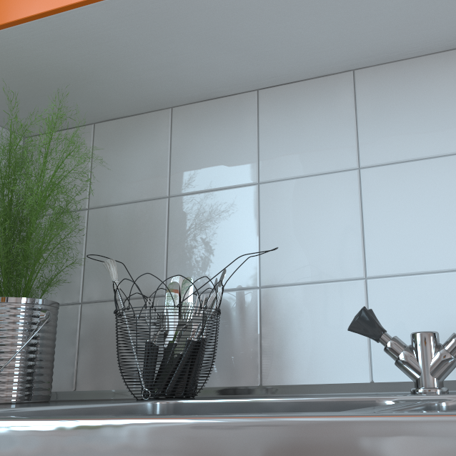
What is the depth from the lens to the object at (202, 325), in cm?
100.3
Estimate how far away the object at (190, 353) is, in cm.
99.2
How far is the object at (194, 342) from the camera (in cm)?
96.3
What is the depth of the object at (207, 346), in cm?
102.0
